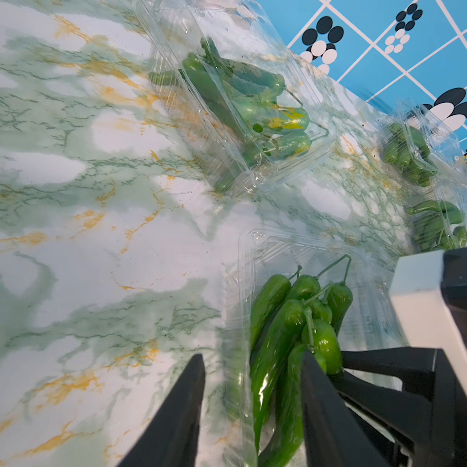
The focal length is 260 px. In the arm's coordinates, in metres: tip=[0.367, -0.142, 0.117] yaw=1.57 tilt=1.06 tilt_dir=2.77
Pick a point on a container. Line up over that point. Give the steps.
Container: pixel (236, 91)
Where the gripper would land: (160, 366)
Error right in the image ≈ 0.018 m
Error up in the image ≈ 0.199 m
Image right, in the arm's axes = (cos(yaw), sin(yaw)) = (cos(1.57), sin(1.57)) = (0.001, 1.000)
Image up, in the arm's axes = (-sin(yaw), cos(yaw)) = (-1.000, 0.001)
Move = error right × image right + error up × image up = 0.018 × (0.001, 1.000) + 0.199 × (-1.000, 0.001) = (-0.199, 0.018) m
Goal = tip + move = (0.367, -0.142) + (-0.199, 0.018) = (0.168, -0.124) m
Distance to move = √((-0.199)² + 0.018²) = 0.200 m
Lined up before moving (within 0.02 m)? 0.200 ≥ 0.02, so no
